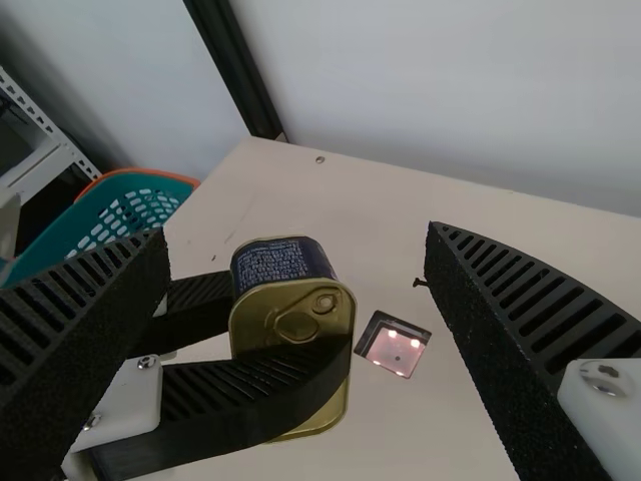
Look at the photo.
Prompt: Roughly how far is the lit square scanner at (393, 344) from the surface at (524, 42) in the actual scene? Roughly is fine. Answer in a sentence.
Response: I get 0.32 meters.

Prompt: Guess how far the lit square scanner at (393, 344) is from the lens. Roughly is fine. Tell me briefly.
Response: 0.39 meters.

Prompt: I want to know how far the surface at (79, 116) is from the camera. Roughly is fine. Answer in a sentence.
Response: The surface at (79, 116) sits about 1.28 meters away.

Prompt: Compare the surface at (505, 113) with the surface at (311, 402): which one is closer to the camera? Answer in a sentence.
Response: The surface at (311, 402) is the nearer one.

Prompt: In this picture, how far from the camera is the surface at (364, 349)? Roughly is fine. Tell me briefly.
Response: 0.39 meters from the camera.

Prompt: Estimate depth: the surface at (128, 270). Roughly is fine. Tell me briefly.
Response: Estimated at 0.10 meters.

Prompt: How far from the camera would you say the surface at (524, 42) is? Roughly is fine. Tell me briefly.
Response: Roughly 0.38 meters.

